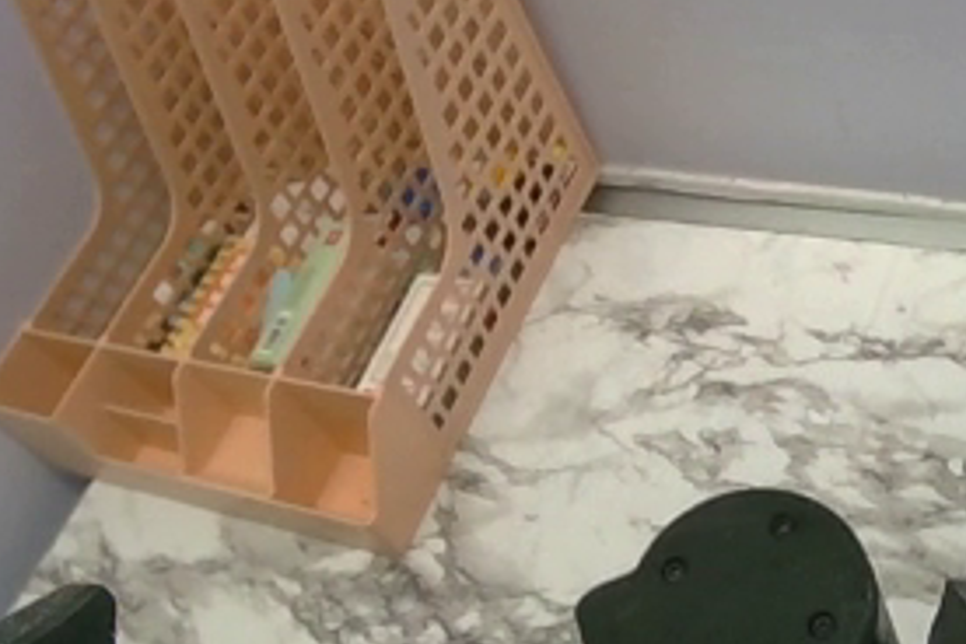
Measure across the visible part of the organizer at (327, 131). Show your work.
Physical size ≈ 35.9 cm
Edge pixels: (97, 180), (583, 199)
Apparent size = √((583 - 97)² + (199 - 180)²) = 486 px
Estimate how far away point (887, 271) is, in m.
0.834
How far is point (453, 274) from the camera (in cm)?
84.8
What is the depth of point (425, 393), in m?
0.842
